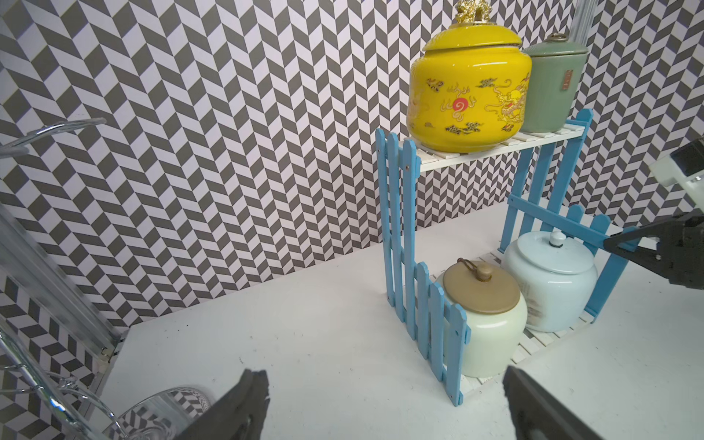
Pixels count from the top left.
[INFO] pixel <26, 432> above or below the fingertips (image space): below
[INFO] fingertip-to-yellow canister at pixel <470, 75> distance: 24.5 cm
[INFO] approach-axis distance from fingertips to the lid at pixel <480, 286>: 20.5 cm
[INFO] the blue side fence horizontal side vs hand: right
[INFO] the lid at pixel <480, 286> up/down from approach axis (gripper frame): down: 12.1 cm
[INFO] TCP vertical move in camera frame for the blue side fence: up
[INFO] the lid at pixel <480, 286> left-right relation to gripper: right
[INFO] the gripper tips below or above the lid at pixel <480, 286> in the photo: below
